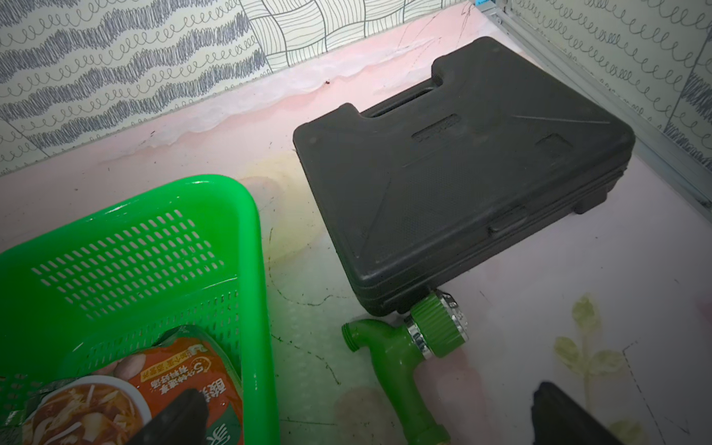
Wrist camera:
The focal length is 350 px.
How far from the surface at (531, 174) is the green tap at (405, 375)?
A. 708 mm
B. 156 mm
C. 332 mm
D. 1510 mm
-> B
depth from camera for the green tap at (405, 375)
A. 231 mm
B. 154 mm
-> A
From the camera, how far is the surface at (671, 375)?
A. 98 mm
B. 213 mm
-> B
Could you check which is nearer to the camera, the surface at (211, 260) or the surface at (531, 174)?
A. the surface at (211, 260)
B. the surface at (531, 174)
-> B
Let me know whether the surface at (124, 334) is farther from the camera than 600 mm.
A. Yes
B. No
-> B
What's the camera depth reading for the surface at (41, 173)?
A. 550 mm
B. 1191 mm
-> A
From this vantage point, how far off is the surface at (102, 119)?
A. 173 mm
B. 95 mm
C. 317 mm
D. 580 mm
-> D
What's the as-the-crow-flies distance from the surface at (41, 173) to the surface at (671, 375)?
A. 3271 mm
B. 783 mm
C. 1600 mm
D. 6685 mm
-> B
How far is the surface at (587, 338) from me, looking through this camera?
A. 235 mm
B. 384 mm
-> A
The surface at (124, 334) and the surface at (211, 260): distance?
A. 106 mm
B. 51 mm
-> A
